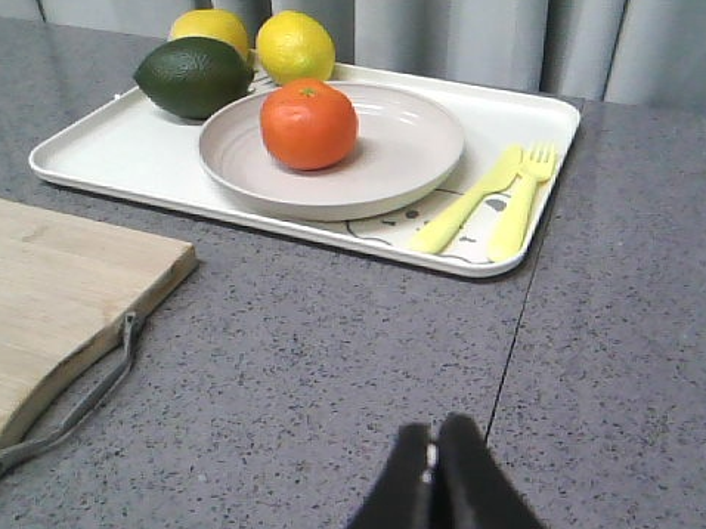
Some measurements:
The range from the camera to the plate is 24 inches.
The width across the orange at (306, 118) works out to 3 inches.
